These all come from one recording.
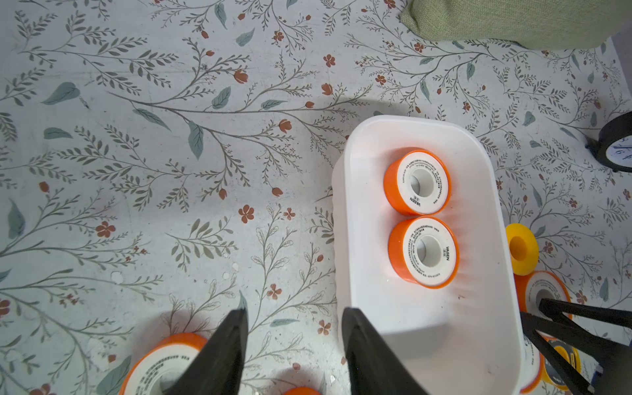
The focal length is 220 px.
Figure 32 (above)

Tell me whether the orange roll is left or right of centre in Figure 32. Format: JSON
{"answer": "right"}
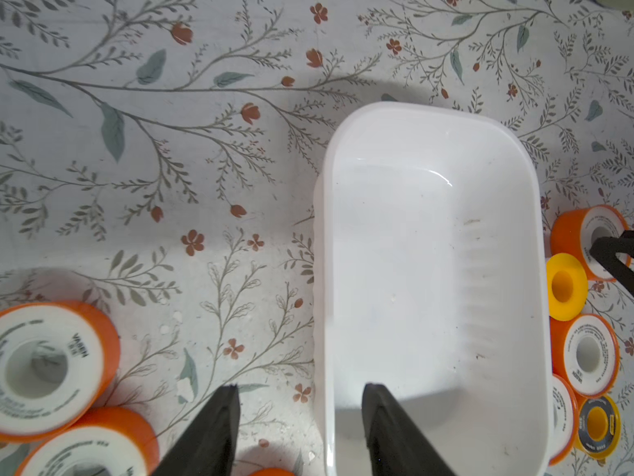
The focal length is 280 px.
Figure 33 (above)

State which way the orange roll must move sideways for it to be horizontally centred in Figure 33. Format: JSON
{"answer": "right"}
